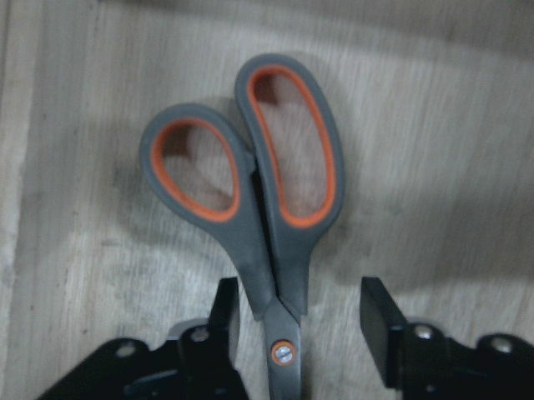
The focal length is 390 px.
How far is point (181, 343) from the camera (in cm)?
10.4
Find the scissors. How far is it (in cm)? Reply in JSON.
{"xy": [268, 241], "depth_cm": 15.9}
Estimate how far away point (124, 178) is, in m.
0.16
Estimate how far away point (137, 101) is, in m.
0.16
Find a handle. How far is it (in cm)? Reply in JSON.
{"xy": [294, 233], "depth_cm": 15.5}
